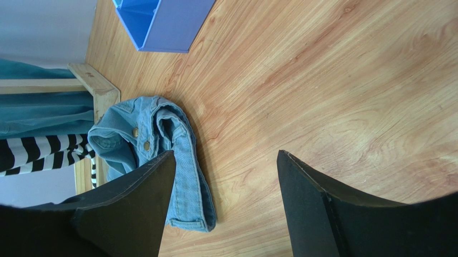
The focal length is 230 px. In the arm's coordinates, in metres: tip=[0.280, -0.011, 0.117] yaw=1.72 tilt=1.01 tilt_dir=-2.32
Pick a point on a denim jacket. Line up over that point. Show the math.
Denim jacket: pixel (161, 139)
Spot straight below the gripper: (302, 132)
Gap right in the picture ~ -0.240 m
Gap up in the picture ~ -0.038 m
Picture right, in the arm's axes = (cos(yaw), sin(yaw)) = (cos(1.72), sin(1.72)) = (-0.149, 0.989)
Picture up, in the arm's axes = (-sin(yaw), cos(yaw)) = (-0.989, -0.149)
Move = gap right * picture right + gap up * picture up = -0.240 * (-0.149, 0.989) + (-0.038) * (-0.989, -0.149) = (0.073, -0.232) m
New position = tip + move = (0.280, -0.011) + (0.073, -0.232) = (0.353, -0.243) m
Length of the move = sqrt(0.073**2 + (-0.232)**2) = 0.243 m
Lined up before the move (within 0.02 m)? 0.243 >= 0.02, so no
